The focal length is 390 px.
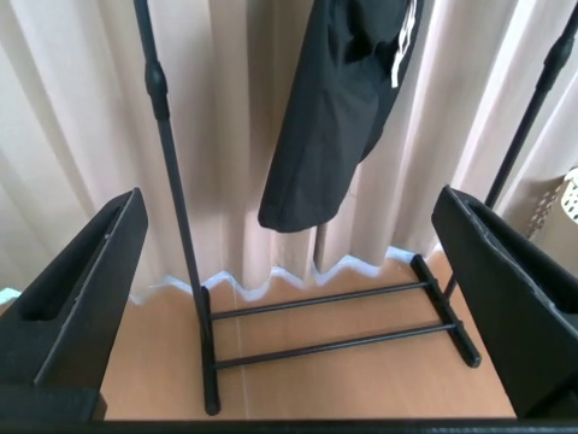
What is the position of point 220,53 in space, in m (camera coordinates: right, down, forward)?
(-0.148, -0.350, 0.835)

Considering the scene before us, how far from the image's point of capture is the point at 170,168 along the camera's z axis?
2.390 feet

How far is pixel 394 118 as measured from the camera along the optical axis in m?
1.010

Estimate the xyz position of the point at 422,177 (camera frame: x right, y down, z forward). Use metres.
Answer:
(0.401, -0.120, 1.229)

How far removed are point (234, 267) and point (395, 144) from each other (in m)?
0.623

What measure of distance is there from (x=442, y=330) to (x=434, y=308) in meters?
0.086

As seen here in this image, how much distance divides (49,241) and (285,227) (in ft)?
2.841

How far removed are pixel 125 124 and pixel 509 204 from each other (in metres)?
1.252

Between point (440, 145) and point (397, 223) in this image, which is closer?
point (440, 145)

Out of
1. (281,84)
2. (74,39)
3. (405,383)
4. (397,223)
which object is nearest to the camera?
(74,39)

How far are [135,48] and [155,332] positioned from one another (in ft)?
2.753

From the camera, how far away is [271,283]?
4.485 ft

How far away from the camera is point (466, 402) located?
1.090 m

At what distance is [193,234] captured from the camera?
1.177 m

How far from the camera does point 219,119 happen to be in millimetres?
950

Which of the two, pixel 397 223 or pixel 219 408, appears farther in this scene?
pixel 397 223

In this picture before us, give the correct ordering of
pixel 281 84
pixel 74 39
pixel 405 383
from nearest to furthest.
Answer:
1. pixel 74 39
2. pixel 281 84
3. pixel 405 383

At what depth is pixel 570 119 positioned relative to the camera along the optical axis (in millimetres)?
1168

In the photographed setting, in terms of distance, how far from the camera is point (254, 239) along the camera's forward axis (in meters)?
1.167

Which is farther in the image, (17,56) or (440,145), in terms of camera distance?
(440,145)

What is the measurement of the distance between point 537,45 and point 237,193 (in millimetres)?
829

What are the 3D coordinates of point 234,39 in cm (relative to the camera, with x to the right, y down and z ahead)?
(-11.6, -36.9, 81.1)

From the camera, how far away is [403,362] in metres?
1.171
